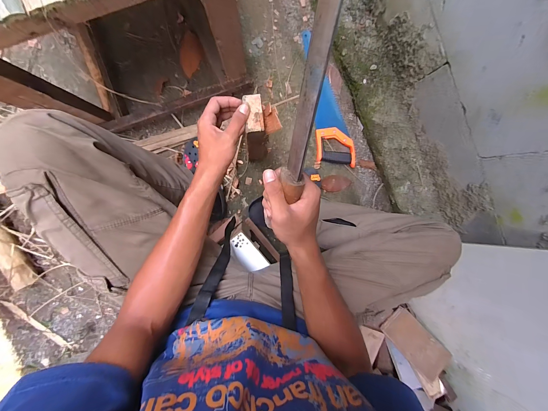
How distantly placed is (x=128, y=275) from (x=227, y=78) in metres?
0.537

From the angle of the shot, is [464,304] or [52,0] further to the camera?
[464,304]

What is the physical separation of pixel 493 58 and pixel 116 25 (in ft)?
3.163

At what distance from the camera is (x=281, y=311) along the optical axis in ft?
1.414

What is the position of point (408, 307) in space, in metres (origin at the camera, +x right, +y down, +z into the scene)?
(0.462, 0.348, 0.822)

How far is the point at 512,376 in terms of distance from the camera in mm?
618

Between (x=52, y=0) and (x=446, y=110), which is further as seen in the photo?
(x=446, y=110)

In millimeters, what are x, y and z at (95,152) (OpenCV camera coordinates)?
(-243, -72, 328)

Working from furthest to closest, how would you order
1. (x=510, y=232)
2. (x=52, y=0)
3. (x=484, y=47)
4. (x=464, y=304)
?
1. (x=464, y=304)
2. (x=510, y=232)
3. (x=484, y=47)
4. (x=52, y=0)

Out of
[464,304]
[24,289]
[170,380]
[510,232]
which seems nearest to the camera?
[170,380]

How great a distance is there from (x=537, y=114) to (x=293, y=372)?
0.574 meters

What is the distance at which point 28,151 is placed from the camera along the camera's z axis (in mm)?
290

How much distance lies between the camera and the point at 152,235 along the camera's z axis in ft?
1.291

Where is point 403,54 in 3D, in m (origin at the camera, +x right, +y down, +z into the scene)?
(0.339, -0.394, 0.629)

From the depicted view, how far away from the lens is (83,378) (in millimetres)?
237

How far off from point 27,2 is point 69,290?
78.2 centimetres

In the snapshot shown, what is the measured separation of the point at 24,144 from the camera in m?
0.289

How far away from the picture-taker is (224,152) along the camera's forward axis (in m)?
0.369

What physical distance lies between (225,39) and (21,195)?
0.429 metres

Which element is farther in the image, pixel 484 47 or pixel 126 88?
pixel 126 88

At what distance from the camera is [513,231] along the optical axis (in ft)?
1.767

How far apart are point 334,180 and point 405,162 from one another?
21.6 cm

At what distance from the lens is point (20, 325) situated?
775 millimetres
